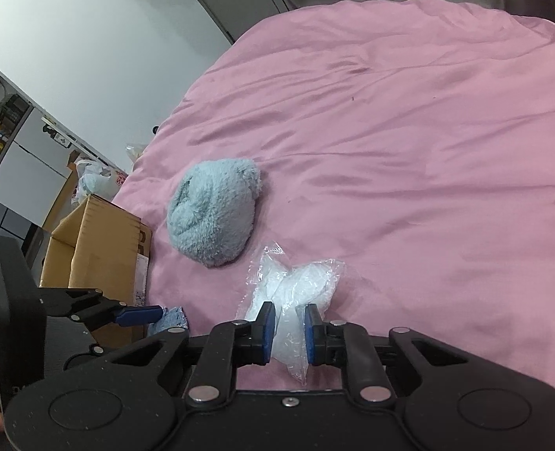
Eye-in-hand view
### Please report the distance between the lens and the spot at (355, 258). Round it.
Roughly 8 in

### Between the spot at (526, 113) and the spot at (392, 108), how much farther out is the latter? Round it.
Roughly 3 in

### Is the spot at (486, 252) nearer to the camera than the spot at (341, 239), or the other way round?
The spot at (486, 252)

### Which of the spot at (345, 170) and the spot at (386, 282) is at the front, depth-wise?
The spot at (386, 282)

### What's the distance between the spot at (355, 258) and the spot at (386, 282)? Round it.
Roughly 1 in

